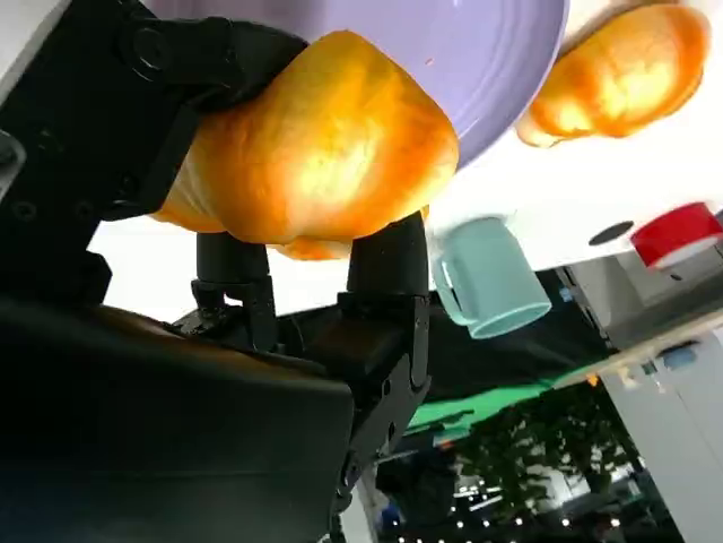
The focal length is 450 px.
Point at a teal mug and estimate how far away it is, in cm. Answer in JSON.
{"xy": [498, 296], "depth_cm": 37.8}
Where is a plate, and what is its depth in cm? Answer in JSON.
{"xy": [480, 55], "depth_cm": 22.3}
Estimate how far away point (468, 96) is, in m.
0.24
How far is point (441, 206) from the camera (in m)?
0.37
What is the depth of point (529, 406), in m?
3.96
